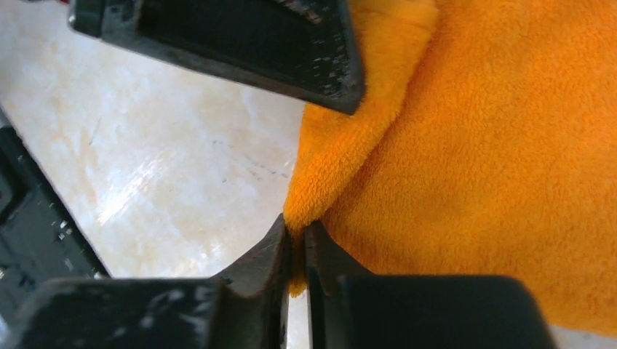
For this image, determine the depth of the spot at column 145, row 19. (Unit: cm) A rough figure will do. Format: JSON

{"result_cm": 6}

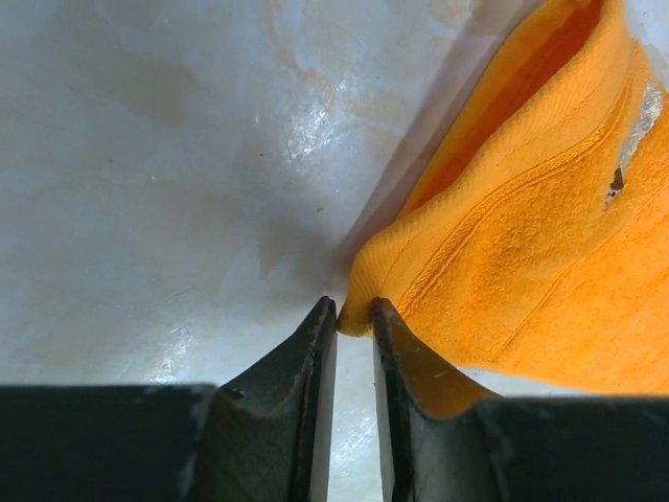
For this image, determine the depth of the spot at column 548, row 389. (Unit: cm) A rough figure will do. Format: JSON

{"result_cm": 25}

